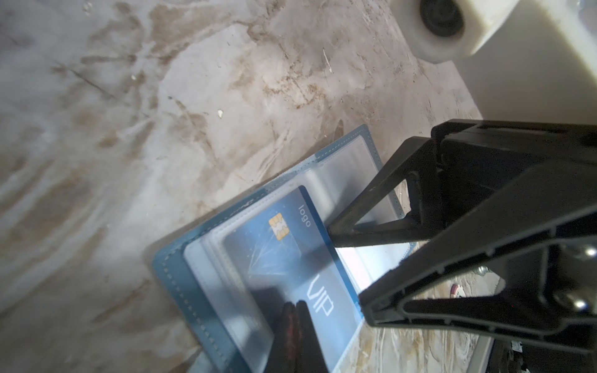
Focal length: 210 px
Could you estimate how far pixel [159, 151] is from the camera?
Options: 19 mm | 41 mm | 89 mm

89 mm

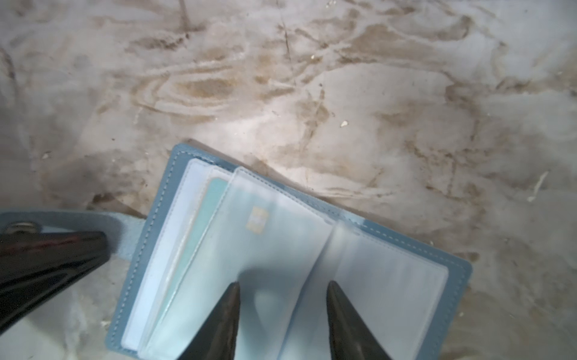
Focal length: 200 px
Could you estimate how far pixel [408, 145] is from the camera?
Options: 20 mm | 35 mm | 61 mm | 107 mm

107 mm

